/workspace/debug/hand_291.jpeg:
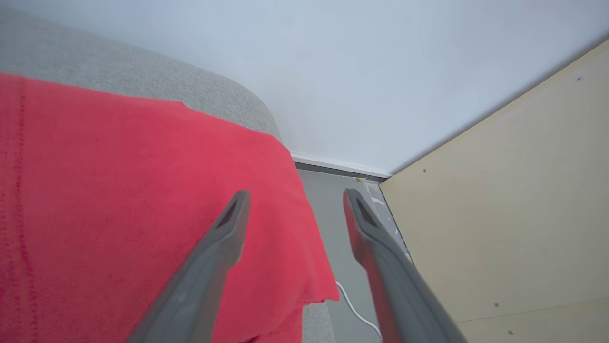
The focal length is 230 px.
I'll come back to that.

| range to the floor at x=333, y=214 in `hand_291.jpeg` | 78.8 centimetres. |
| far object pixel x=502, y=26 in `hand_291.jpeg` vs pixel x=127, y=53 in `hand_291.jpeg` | Pixel x=502, y=26 in `hand_291.jpeg`. |
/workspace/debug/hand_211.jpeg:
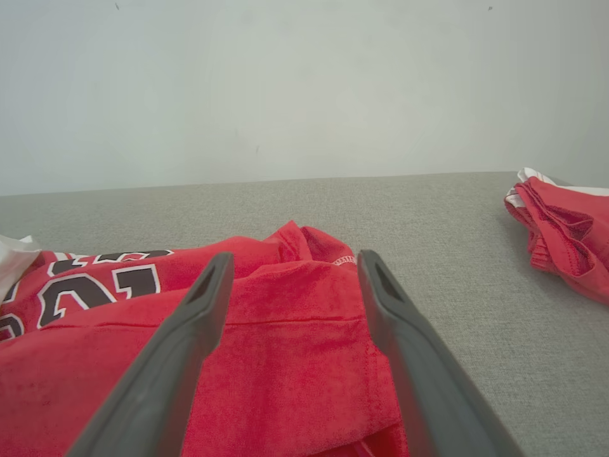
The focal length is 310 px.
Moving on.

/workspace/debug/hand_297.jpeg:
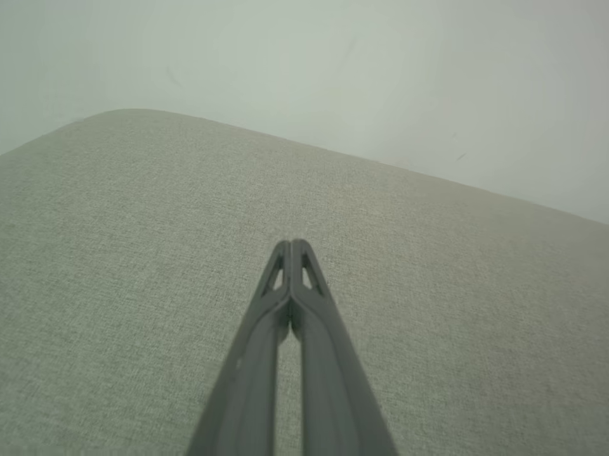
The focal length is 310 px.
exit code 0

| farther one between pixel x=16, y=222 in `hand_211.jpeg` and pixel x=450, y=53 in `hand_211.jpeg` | Pixel x=450, y=53 in `hand_211.jpeg`. |
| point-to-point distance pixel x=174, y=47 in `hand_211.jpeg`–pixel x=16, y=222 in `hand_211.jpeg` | 35.5 centimetres. |
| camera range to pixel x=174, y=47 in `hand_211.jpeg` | 52.4 centimetres. |
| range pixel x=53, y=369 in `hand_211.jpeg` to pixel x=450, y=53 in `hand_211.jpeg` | 61.8 centimetres. |
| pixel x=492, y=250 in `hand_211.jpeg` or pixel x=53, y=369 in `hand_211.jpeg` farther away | Pixel x=492, y=250 in `hand_211.jpeg`. |
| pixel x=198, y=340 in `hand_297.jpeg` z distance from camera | 17.1 centimetres. |
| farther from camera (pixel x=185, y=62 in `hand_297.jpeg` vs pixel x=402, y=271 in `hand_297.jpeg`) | Pixel x=185, y=62 in `hand_297.jpeg`. |
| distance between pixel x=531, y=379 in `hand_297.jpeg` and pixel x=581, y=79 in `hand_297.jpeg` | 58.6 centimetres. |
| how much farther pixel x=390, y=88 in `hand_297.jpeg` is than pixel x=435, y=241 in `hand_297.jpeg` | 27.6 centimetres. |
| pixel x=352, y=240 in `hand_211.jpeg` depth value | 29.3 centimetres. |
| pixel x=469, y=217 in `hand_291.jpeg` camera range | 77.3 centimetres. |
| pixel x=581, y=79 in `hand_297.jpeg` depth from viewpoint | 53.0 centimetres. |
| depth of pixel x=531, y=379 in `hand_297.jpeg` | 19.7 centimetres. |
